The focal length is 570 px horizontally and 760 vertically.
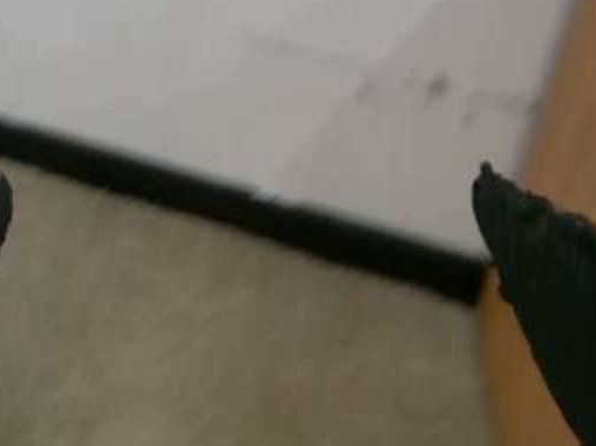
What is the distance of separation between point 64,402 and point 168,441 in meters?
0.106

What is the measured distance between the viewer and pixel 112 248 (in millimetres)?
705

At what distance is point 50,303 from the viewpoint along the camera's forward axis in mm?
615

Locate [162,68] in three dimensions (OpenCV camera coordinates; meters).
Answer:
(-0.175, -0.149, 0.711)

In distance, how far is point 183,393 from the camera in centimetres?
58.1

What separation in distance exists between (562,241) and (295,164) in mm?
645

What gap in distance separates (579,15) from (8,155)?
2.341 ft

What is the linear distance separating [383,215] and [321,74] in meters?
0.162

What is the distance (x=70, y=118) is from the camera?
0.755 metres

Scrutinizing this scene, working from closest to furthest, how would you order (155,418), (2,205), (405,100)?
(2,205), (155,418), (405,100)

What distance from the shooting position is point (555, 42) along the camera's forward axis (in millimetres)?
650

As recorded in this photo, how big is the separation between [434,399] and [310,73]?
12.25 inches

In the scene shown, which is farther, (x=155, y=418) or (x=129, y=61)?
(x=129, y=61)

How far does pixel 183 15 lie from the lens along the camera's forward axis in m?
0.681

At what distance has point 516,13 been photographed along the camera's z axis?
2.118 ft

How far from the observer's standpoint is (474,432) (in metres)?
0.643

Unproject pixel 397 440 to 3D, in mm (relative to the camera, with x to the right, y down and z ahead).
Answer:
(97, 166, 609)

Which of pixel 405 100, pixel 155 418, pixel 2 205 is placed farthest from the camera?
pixel 405 100

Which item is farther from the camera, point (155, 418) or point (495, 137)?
point (495, 137)

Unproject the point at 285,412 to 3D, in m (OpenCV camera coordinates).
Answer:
(-0.016, 0.146, 0.596)

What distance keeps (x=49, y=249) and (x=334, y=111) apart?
14.75 inches

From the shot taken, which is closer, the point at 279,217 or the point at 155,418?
the point at 155,418

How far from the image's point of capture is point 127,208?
0.765m
